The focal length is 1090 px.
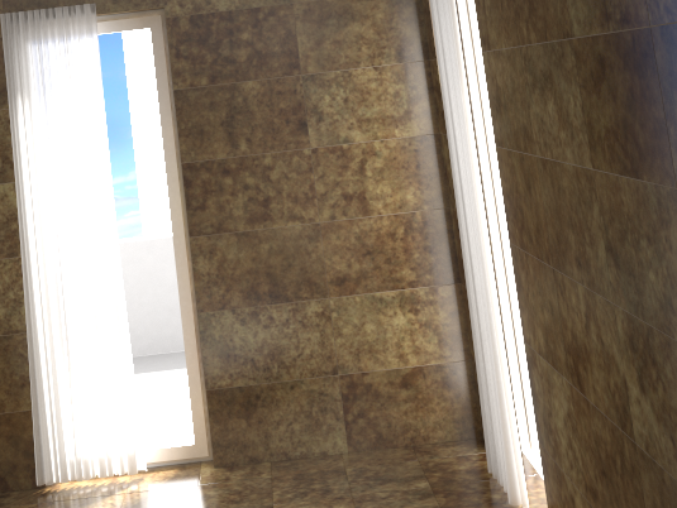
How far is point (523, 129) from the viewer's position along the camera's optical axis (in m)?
3.79

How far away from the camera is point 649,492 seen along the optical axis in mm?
3174

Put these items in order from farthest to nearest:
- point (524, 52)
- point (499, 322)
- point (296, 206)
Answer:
point (296, 206) → point (499, 322) → point (524, 52)

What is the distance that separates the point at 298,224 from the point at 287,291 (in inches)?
12.5

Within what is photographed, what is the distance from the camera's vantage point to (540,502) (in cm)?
486

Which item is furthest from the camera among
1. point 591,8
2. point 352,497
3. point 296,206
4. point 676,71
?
point 296,206

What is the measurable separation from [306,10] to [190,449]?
7.18 ft

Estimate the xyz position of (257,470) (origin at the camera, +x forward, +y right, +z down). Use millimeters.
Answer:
(5507, -389, 967)

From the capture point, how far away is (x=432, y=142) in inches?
215

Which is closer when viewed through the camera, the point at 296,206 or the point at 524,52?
the point at 524,52

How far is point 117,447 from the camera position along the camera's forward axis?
5495 millimetres

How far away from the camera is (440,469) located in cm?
531

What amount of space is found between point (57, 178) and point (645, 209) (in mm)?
3293

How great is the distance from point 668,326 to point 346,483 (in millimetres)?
2716

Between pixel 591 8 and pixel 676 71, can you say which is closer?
pixel 676 71

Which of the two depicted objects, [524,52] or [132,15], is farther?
[132,15]

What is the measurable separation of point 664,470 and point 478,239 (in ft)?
5.70

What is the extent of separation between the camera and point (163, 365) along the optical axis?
776 cm

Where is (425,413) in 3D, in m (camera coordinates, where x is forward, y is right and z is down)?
(5.63, 0.40, 0.72)

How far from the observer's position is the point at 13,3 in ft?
17.0

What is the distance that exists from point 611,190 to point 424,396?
2.78 metres

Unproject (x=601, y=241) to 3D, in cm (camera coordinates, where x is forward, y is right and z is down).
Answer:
(316, 71, -4)

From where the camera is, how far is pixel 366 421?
5.62 meters
